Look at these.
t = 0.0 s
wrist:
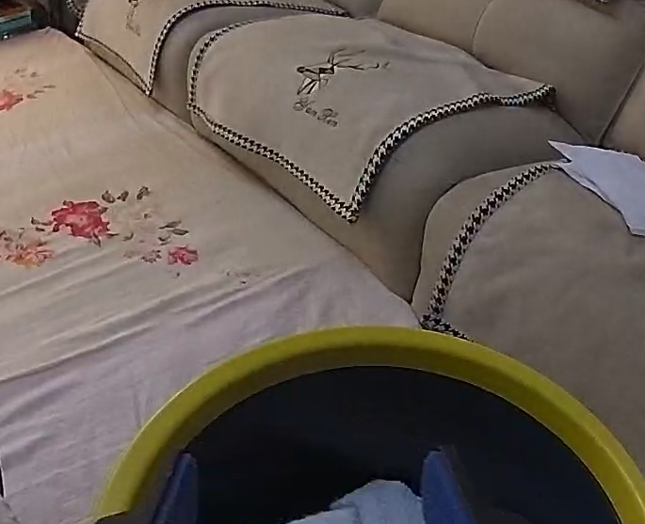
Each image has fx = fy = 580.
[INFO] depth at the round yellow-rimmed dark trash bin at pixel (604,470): 22.9 centimetres
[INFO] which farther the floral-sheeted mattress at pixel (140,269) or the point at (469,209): the floral-sheeted mattress at pixel (140,269)
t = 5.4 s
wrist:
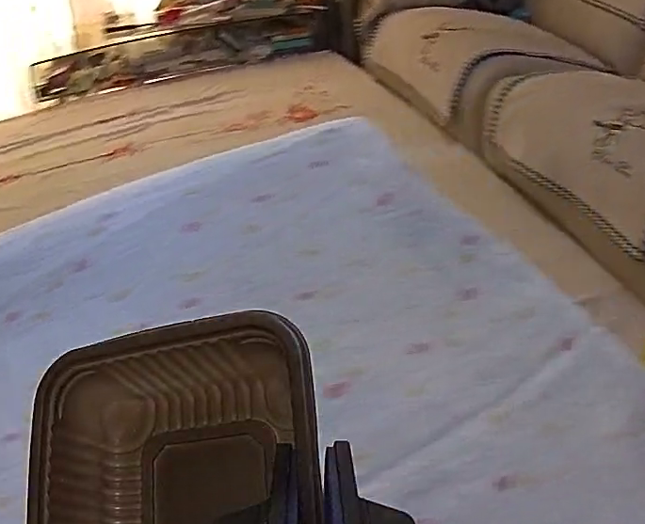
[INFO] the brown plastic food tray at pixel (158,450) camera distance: 12.7 centimetres
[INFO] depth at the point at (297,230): 33.6 centimetres
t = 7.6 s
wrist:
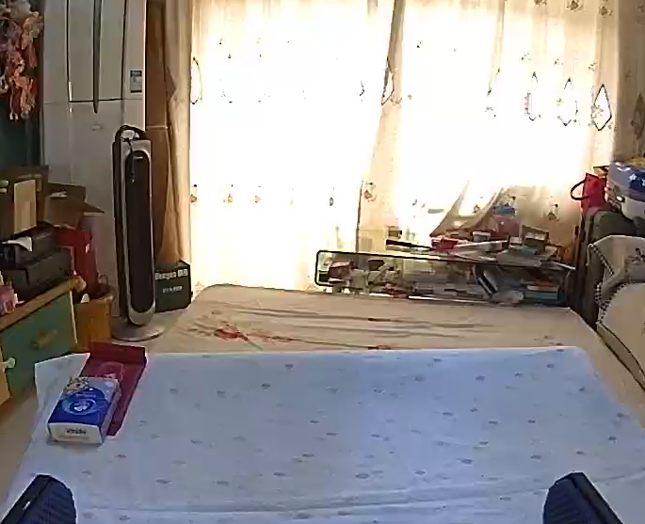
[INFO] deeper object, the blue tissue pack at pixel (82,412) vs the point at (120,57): the point at (120,57)
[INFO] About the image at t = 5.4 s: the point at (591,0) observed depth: 167.3 centimetres
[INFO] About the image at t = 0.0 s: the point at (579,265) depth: 71.7 centimetres
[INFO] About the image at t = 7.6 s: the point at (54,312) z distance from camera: 210.3 centimetres
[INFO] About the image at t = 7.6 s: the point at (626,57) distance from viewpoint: 270.5 centimetres
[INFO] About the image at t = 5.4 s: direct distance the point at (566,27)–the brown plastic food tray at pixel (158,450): 207.7 centimetres
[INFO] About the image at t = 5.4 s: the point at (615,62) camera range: 161.2 centimetres
